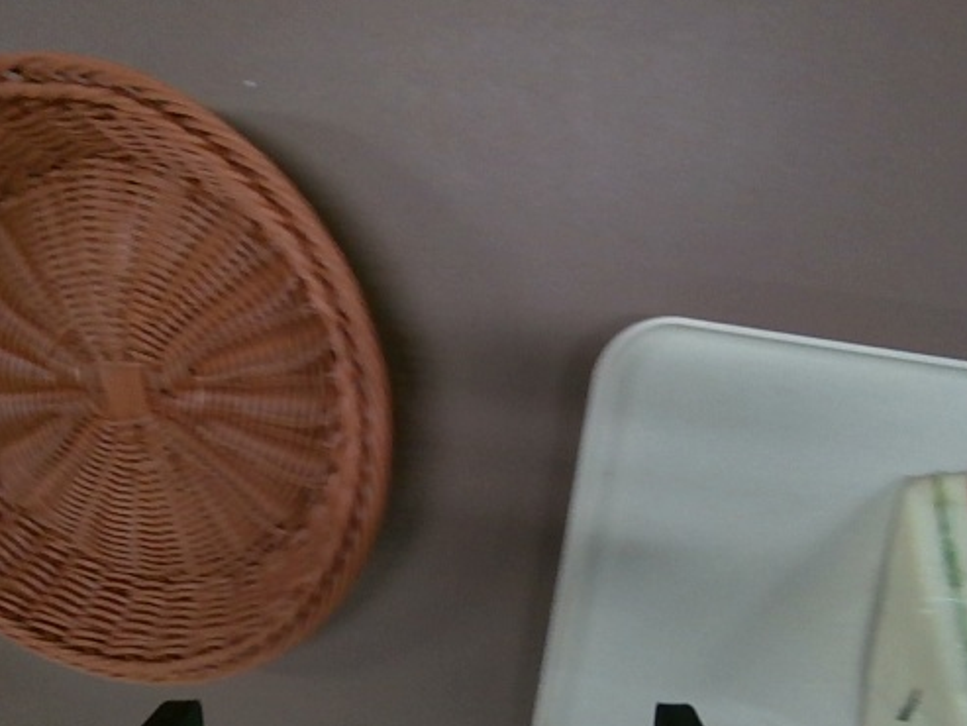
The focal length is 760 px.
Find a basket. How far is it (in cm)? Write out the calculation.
Position in the image: (126, 399)
Edges: (124, 69), (124, 677)
Apparent span = 677 - 69 = 608 px
Physical span: about 28.6 cm
Distance from the camera = focal length * physical span / apparent span = 760 * 28.6 / 608 = 35.8 cm
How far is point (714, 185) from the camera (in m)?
0.324
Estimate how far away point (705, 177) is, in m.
0.323
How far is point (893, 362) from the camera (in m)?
0.333
